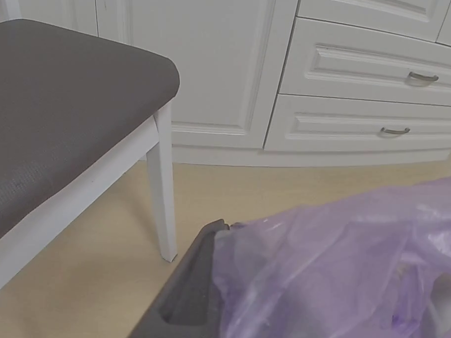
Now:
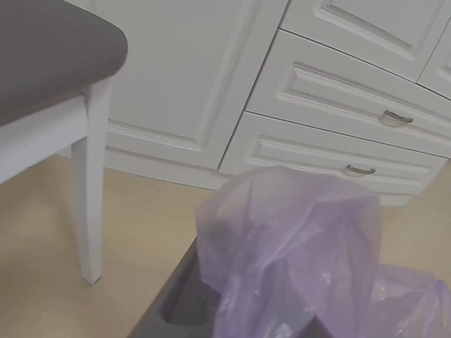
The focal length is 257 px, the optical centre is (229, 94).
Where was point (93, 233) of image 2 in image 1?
[168, 217]
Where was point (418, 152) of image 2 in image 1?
[449, 107]
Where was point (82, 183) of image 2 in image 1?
[157, 178]
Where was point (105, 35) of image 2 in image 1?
[158, 68]
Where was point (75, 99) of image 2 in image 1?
[146, 120]
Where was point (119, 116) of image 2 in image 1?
[169, 116]
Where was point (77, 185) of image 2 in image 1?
[153, 180]
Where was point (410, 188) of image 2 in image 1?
[447, 142]
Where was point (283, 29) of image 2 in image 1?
[300, 17]
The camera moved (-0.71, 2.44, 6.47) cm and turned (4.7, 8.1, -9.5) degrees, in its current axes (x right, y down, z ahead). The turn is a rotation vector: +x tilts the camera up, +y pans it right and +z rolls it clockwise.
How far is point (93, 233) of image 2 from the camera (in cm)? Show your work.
Match in image 1: (168, 217)
Lens distortion: too large to triangulate
Depth ≈ 28.9 cm
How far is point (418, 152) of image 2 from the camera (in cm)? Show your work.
Match in image 1: (449, 107)
Lens distortion: too large to triangulate
Depth ≈ 67.7 cm
